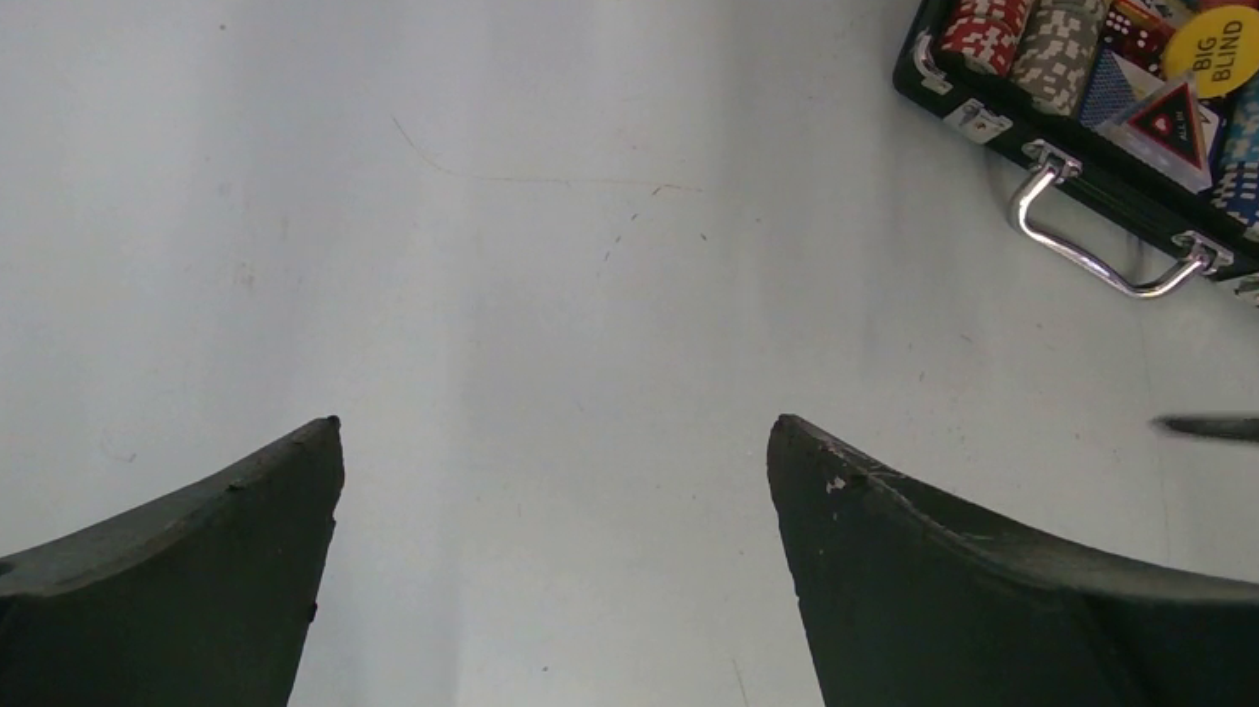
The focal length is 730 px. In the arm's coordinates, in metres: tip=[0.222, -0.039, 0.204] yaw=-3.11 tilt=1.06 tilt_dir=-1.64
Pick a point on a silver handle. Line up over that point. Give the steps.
Silver handle: at (1056, 167)
Going straight down, the gripper lands at: (483, 460)
Offset right in the picture ≈ 0.309 m
Offset up in the picture ≈ 0.157 m
Picture right, in the arm's axes = (cos(yaw), sin(yaw)) = (cos(-3.11), sin(-3.11)) = (-1.000, -0.032)
Picture up, in the arm's axes = (-sin(yaw), cos(yaw)) = (0.032, -1.000)
Move = offset right · picture right + offset up · picture up = 0.309 · (-1.000, -0.032) + 0.157 · (0.032, -1.000) = (-0.304, -0.167) m
New position = tip + move = (0.222, -0.039) + (-0.304, -0.167) = (-0.082, -0.206) m
Length of the move = √((-0.304)² + (-0.167)²) = 0.347 m
Lined up to begin with (within 0.02 m)? 0.347 ≥ 0.02, so no
